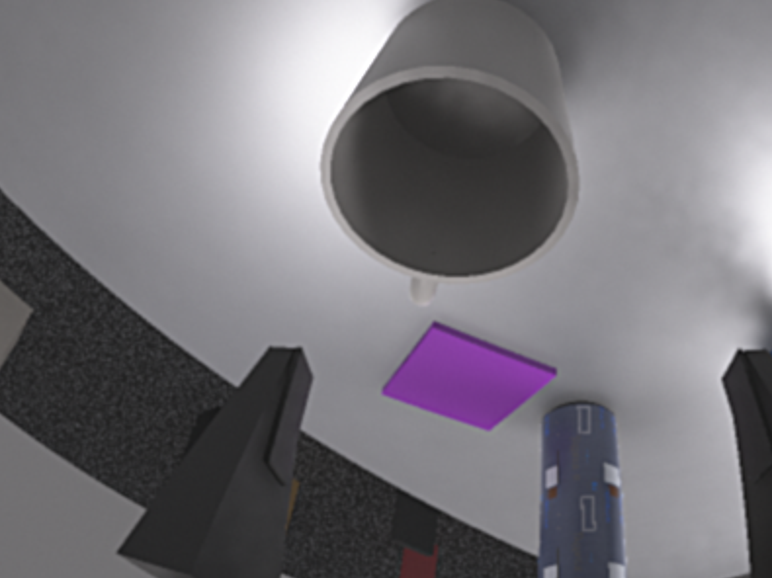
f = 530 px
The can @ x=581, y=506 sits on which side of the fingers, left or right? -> right
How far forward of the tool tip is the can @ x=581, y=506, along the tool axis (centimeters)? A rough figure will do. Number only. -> 4
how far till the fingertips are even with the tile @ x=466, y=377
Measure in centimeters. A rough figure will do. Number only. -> 12
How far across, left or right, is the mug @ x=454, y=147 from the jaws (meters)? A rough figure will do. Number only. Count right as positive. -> -0.02
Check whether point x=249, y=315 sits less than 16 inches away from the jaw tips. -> yes
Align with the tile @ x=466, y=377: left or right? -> left
